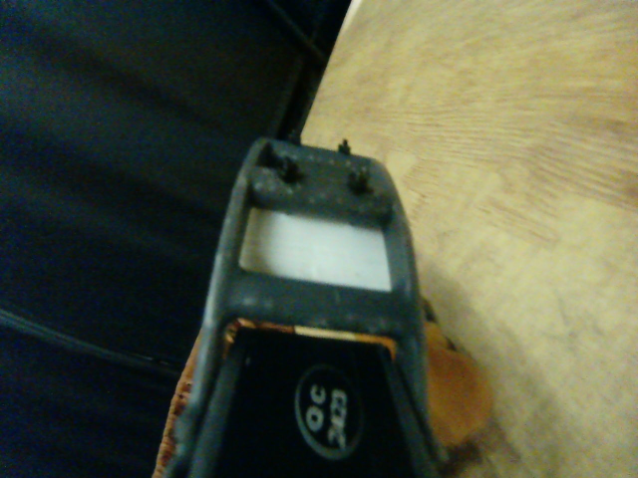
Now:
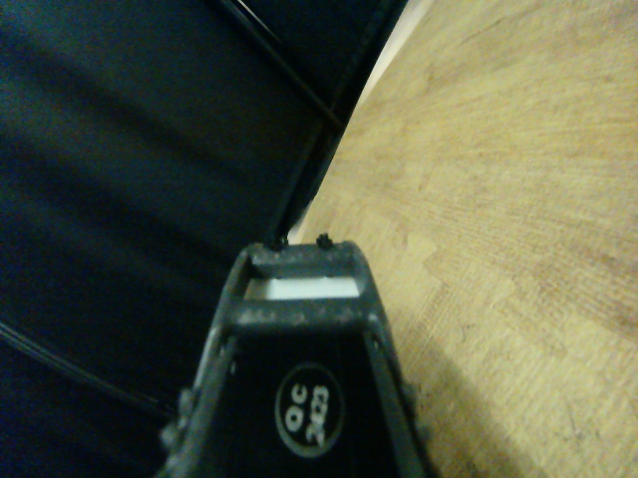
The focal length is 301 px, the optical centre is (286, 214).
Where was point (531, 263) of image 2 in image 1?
[520, 149]
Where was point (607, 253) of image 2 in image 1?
[613, 118]
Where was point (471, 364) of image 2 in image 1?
[445, 272]
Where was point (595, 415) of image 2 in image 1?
[593, 306]
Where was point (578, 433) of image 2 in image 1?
[571, 329]
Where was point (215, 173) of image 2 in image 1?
[191, 119]
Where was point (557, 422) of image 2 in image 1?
[545, 320]
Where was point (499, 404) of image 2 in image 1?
[477, 309]
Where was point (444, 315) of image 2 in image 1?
[420, 227]
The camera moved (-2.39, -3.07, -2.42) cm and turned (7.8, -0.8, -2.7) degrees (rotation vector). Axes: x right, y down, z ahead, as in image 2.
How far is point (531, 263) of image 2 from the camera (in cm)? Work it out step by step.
Same point in image 1: (520, 149)
Lens distortion: too large to triangulate
Estimated depth ~ 15.1 cm
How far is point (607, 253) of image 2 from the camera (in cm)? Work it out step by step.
Same point in image 1: (613, 118)
Lens distortion: too large to triangulate
Estimated depth ~ 12.1 cm
